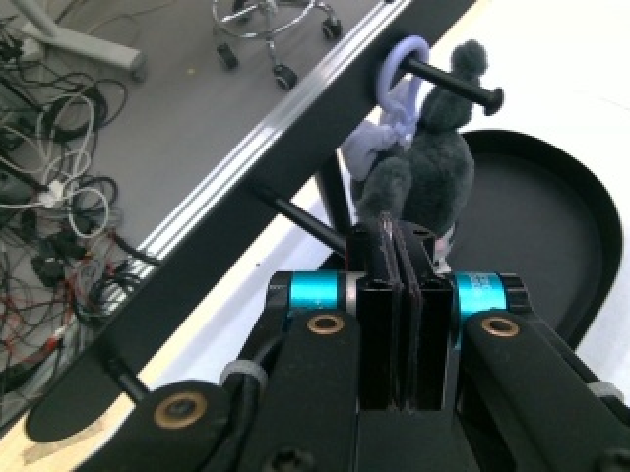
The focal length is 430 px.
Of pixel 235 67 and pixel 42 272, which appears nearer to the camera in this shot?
pixel 42 272

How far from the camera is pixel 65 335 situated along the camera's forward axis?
1074 millimetres

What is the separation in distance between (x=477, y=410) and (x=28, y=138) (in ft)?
5.24

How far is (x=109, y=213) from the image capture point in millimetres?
1190

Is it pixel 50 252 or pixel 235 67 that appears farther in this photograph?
pixel 235 67

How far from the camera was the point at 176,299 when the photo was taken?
12.9 cm

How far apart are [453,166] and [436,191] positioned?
0.046ft

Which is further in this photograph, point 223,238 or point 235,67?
point 235,67

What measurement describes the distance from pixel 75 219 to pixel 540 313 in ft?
4.03

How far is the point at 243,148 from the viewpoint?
119.1 centimetres

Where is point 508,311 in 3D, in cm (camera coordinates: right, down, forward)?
(3.7, 1.4, 7.9)

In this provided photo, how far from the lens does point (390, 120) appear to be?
0.612 ft

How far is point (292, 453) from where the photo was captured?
1.92 inches

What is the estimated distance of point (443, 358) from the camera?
79mm

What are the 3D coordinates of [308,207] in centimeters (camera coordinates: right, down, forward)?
(-0.5, -2.4, 35.3)

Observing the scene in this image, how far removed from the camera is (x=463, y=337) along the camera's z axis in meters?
0.07

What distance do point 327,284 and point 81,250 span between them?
1.24 metres

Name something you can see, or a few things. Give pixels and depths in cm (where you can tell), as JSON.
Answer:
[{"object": "lilac ring", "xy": [398, 67]}, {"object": "dark grey plush toy", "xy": [428, 168], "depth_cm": 18.5}, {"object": "oval black tray", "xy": [538, 227], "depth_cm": 29.2}]
